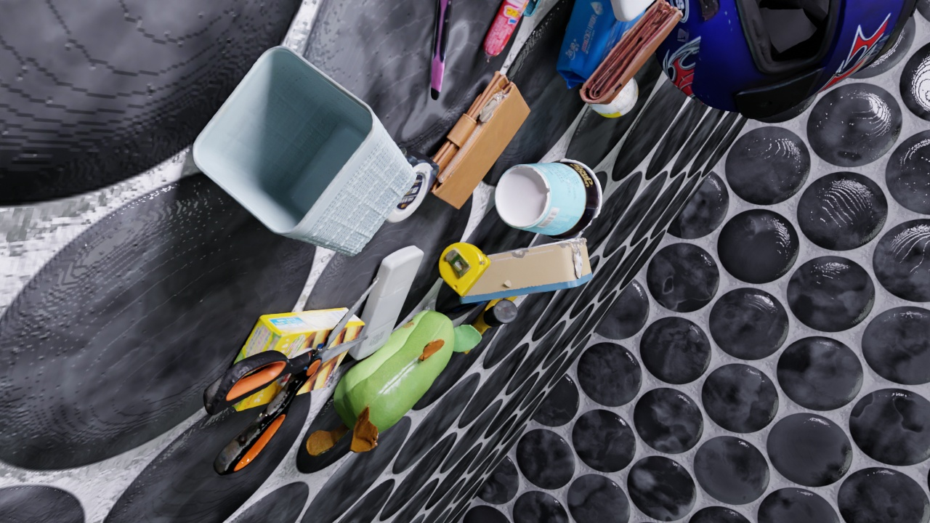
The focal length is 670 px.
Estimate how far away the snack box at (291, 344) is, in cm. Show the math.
Opposite edges: (235, 359), (364, 324)
True span across the line of sight ≈ 12.9 cm
Apparent span = √((364 - 235)² + (359 - 324)²) = 134 px
Depth = focal length · true span / apparent span = 670 · 12.9 / 134 = 64.5 cm
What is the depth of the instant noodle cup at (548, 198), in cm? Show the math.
Opposite edges: (494, 198), (602, 198)
True span across the line of sight ≈ 13.7 cm
Apparent span = 602 - 494 = 108 px
Depth = focal length · true span / apparent span = 670 · 13.7 / 108 = 85.0 cm
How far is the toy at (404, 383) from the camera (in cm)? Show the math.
Opposite edges: (313, 456), (450, 319)
True span across the line of sight ≈ 23.9 cm
Apparent span = √((450 - 313)² + (456 - 319)²) = 194 px
Depth = focal length · true span / apparent span = 670 · 23.9 / 194 = 82.5 cm
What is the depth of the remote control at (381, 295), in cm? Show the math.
Opposite edges: (408, 246), (360, 360)
True span across the line of sight ≈ 13.8 cm
Apparent span = √((408 - 360)² + (360 - 246)²) = 124 px
Depth = focal length · true span / apparent span = 670 · 13.8 / 124 = 74.6 cm
